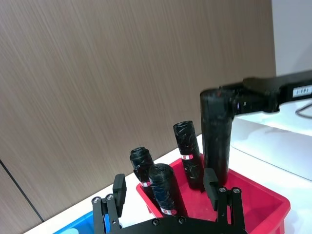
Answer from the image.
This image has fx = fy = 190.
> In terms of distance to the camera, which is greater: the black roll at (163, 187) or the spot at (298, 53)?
spot at (298, 53)
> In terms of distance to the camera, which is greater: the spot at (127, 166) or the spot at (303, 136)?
spot at (127, 166)
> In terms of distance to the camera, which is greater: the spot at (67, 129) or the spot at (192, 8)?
spot at (192, 8)
